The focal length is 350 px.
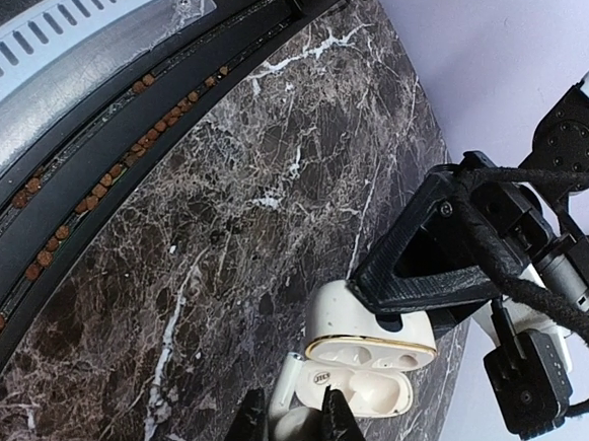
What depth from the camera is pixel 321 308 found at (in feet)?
0.389

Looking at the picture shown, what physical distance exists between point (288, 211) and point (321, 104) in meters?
0.119

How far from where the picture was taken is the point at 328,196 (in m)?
0.324

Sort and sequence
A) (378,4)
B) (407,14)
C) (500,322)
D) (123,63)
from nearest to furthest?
(500,322), (123,63), (378,4), (407,14)

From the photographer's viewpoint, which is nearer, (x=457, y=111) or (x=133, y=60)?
(x=133, y=60)

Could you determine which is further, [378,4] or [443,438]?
[443,438]

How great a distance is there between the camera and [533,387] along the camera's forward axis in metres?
0.125

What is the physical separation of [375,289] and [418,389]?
0.453m

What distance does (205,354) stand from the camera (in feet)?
0.696

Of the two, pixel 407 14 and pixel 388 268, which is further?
pixel 407 14

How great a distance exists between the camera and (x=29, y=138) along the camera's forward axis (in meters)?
0.138

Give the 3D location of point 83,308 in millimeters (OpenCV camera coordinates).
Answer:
(-112, 46, 157)

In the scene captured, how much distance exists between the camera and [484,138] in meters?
0.631

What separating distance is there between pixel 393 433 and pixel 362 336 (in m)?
0.410

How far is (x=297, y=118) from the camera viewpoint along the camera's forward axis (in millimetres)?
299

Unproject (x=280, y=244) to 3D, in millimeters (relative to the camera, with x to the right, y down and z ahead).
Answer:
(-11, 19, 271)

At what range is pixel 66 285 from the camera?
15.1cm

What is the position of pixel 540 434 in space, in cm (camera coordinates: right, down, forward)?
(11.8, 10.1, 11.4)

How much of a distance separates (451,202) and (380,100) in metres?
0.317

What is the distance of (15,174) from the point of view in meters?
0.134

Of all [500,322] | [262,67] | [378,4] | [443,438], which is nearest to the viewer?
[500,322]

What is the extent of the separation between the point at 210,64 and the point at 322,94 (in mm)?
134

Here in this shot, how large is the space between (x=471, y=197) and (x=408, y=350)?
0.284 feet
